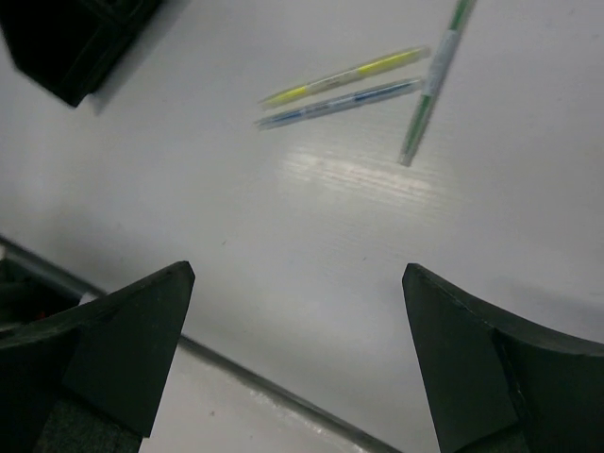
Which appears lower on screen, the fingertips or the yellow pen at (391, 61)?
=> the fingertips
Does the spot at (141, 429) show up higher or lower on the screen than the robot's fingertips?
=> lower
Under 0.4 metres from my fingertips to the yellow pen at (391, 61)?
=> yes
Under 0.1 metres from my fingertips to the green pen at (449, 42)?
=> no
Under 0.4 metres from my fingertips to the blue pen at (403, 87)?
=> yes
